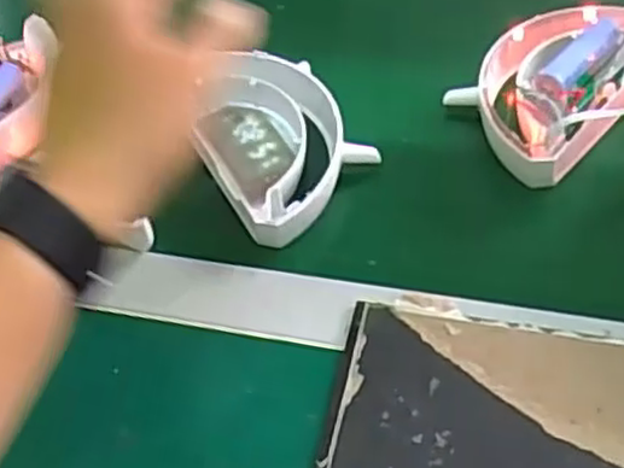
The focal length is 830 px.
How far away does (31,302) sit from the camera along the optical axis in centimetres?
30.6

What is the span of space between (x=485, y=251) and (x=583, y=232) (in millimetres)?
58

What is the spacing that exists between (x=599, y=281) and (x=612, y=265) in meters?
0.01

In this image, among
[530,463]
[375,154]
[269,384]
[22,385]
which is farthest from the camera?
[375,154]

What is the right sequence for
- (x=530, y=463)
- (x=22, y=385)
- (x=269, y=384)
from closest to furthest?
(x=22, y=385) < (x=530, y=463) < (x=269, y=384)

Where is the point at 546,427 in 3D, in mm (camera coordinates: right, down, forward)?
(104, 86, 370)

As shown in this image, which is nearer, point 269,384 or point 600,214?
point 269,384

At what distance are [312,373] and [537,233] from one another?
17.7 cm

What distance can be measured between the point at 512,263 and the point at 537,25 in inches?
6.17

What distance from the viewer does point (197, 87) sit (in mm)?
515

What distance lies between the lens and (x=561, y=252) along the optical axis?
493mm

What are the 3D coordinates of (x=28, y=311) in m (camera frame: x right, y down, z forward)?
(-0.105, 0.029, 0.306)

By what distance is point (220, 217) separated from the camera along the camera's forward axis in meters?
0.50

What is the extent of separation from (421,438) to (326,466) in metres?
0.04

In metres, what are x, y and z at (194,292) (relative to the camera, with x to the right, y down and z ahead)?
(-0.057, 0.028, 0.402)

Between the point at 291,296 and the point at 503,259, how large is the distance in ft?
0.49

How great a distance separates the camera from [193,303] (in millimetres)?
399

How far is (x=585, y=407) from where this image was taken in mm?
375

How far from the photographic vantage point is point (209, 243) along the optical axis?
484 mm

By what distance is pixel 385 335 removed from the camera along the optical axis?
0.41m

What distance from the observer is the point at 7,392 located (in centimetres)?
30.9

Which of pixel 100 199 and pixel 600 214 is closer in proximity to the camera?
pixel 100 199
